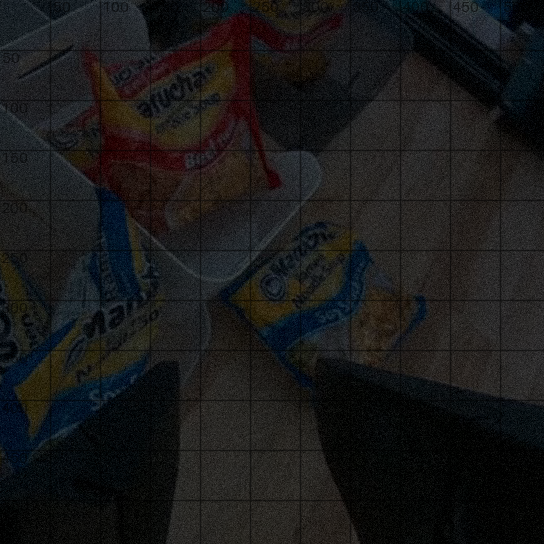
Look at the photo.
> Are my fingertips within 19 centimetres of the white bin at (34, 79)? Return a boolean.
false
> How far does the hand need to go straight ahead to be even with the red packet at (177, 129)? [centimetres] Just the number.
24.1
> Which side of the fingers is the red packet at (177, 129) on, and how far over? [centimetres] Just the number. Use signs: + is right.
-2.3
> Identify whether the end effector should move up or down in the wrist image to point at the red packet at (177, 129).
up
